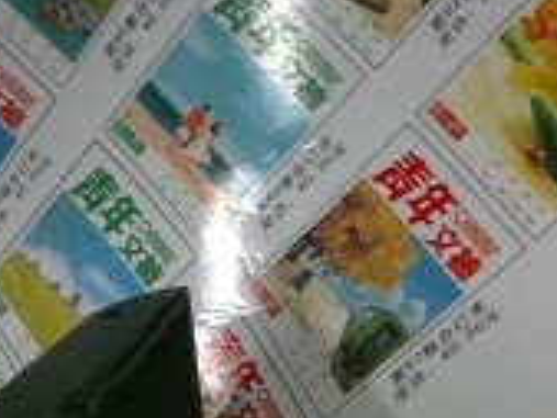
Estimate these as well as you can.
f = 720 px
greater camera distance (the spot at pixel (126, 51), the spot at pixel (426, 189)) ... spot at pixel (126, 51)
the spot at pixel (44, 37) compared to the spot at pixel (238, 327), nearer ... spot at pixel (238, 327)
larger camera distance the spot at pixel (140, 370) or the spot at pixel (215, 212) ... spot at pixel (215, 212)
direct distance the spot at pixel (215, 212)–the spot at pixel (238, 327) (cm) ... 2.0
